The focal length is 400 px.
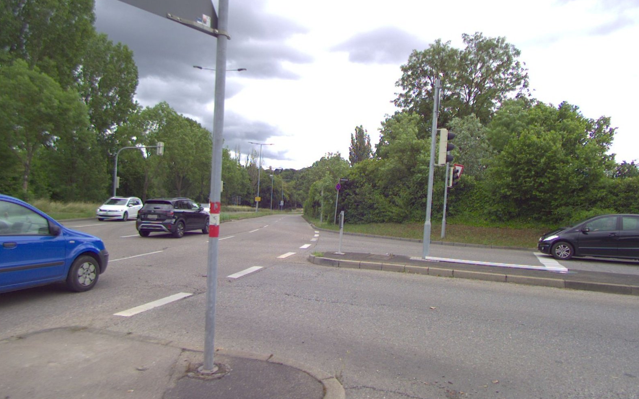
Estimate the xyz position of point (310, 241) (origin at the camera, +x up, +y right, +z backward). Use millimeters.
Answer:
(-1577, -348, -15609)

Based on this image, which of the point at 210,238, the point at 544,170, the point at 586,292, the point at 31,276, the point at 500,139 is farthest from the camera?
the point at 500,139

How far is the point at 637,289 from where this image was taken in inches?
295

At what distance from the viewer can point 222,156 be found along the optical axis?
6817 cm

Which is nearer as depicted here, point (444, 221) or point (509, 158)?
point (509, 158)

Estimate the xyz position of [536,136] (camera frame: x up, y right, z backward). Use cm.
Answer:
(283, 1011, -1940)

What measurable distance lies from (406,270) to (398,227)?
1239 centimetres

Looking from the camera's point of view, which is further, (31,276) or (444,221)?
(444,221)

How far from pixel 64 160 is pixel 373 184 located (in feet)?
147

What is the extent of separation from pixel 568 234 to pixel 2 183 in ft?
147

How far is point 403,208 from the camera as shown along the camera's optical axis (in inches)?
865

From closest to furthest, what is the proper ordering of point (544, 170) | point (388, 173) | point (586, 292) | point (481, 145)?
point (586, 292), point (544, 170), point (481, 145), point (388, 173)

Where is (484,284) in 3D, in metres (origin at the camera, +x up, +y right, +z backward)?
(-1.55, 3.12, -7.73)

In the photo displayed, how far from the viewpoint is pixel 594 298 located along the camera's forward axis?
691cm

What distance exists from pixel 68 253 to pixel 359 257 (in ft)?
19.7

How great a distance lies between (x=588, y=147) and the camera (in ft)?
58.4

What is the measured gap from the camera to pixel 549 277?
315 inches

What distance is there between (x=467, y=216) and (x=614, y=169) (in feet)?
21.1

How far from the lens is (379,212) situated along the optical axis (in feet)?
75.3

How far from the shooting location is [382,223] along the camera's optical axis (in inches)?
871

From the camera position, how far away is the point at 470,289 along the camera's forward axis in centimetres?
733

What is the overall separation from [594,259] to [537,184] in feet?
22.0

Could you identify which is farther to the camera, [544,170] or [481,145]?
[481,145]
